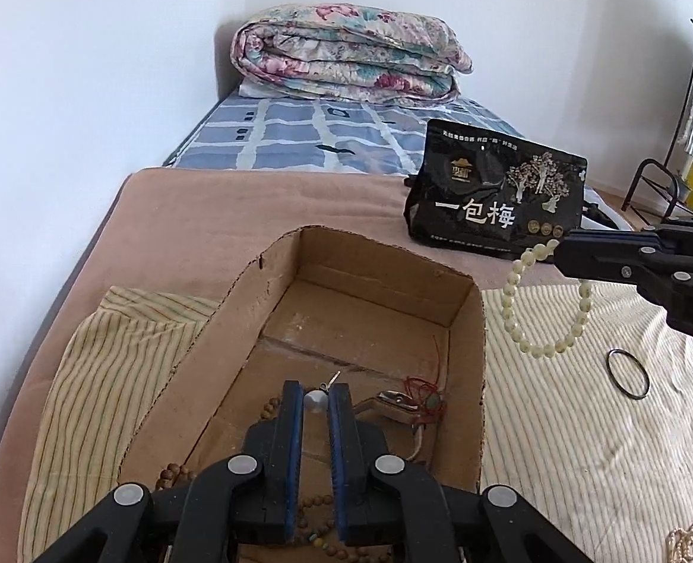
**Question:** Range to the open cardboard box at pixel [466, 306] in centimeters? Just the number.
**Answer:** 29.9

**Question:** Range to the black snack bag at pixel [496, 199] in centimeters? Just the number.
**Answer:** 41.3

**Question:** Range to point [10, 167] in centimeters? Just the number.
**Answer:** 20.6

**Question:** Range to the striped cloth at pixel [579, 461] in centimeters? Just the number.
**Answer:** 23.3

**Question:** Range to the folded quilt at pixel [347, 54] in centimeters? Just the number.
**Answer:** 94.1

**Question:** Range to point [541, 498] in centimeters? Just the number.
**Answer:** 20.9

**Question:** distance from camera to point [97, 218] in centimeters? Just the number.
**Answer:** 38.2

**Question:** How far into the scene is point [348, 136], counting from the camera in centimeters? Just the number.
**Answer:** 73.2

